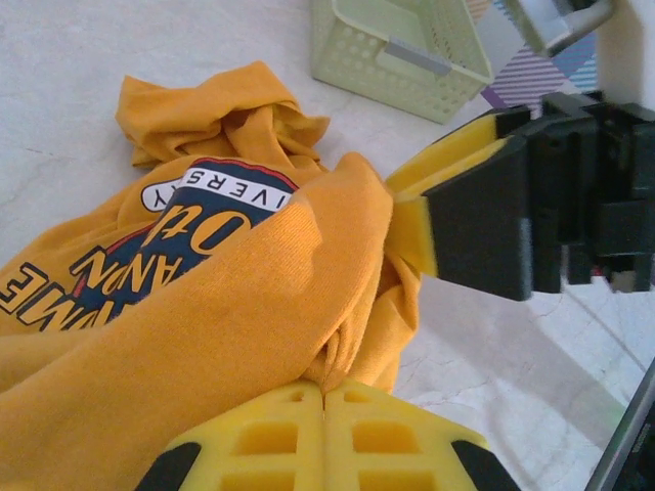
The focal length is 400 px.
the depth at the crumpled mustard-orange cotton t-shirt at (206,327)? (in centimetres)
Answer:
Somewhere near 8.4cm.
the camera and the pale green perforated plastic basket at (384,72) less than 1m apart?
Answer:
yes
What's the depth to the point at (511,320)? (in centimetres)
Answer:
Maybe 39.4cm.
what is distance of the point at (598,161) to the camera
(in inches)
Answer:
Roughly 5.0in from the viewpoint.
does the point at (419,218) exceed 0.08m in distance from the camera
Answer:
yes
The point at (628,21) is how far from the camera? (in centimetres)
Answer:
Estimated at 12.7cm.
